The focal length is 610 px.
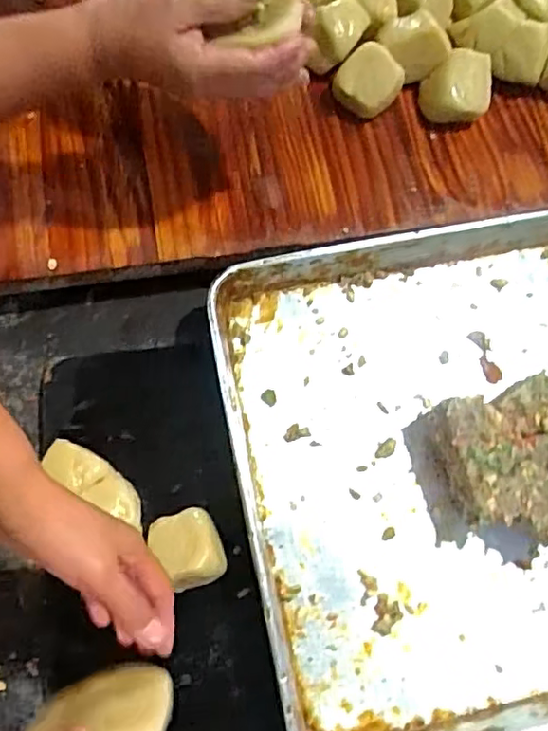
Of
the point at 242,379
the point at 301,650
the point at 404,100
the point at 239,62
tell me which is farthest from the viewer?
the point at 404,100

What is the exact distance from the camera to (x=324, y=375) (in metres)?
0.561

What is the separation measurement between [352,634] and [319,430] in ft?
0.546

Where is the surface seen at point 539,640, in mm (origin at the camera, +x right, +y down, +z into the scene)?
(217, 224, 509)

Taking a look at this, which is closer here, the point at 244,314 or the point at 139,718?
the point at 139,718

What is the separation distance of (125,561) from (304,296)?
0.292 metres

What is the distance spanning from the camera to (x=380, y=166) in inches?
23.22

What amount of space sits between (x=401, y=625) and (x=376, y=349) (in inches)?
9.28

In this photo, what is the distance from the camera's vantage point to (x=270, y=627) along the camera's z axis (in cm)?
45.8

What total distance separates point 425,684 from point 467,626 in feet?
0.189

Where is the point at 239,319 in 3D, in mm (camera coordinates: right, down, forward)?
(-32, -43, 557)

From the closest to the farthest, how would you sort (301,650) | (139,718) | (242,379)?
(139,718), (301,650), (242,379)

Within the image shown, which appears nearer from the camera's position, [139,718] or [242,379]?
[139,718]

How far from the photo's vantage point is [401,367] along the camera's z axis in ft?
1.866

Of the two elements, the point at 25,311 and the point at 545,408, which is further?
the point at 25,311

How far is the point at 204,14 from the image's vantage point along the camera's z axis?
407 millimetres

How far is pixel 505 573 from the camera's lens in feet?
1.714

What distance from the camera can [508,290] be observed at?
23.53 inches

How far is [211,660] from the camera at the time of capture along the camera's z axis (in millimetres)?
494

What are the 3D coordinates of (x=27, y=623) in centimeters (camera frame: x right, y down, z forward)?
(-20.4, 21.3, 50.7)

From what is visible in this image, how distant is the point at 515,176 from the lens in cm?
60.1

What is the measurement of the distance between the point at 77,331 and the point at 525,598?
45.7 centimetres

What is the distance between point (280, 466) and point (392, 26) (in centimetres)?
43.3
